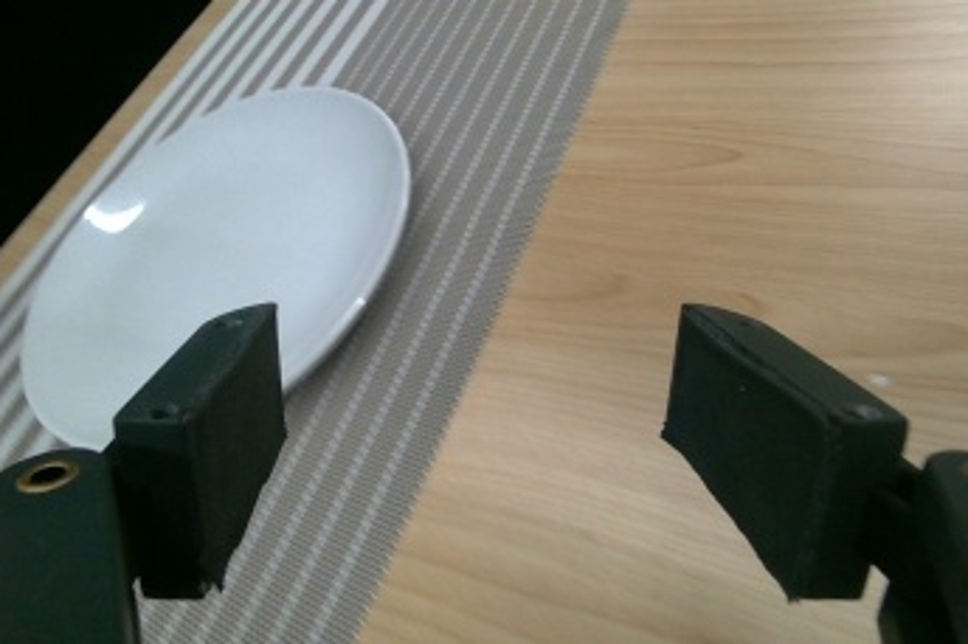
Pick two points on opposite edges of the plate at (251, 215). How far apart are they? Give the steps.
Real span ≈ 19.5 cm
Edges: (54, 433), (378, 109)
Apparent span = √((378 − 54)² + (433 − 109)²) = 458 px
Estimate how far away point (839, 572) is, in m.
0.071
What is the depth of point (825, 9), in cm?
24.3
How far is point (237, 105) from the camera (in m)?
0.332
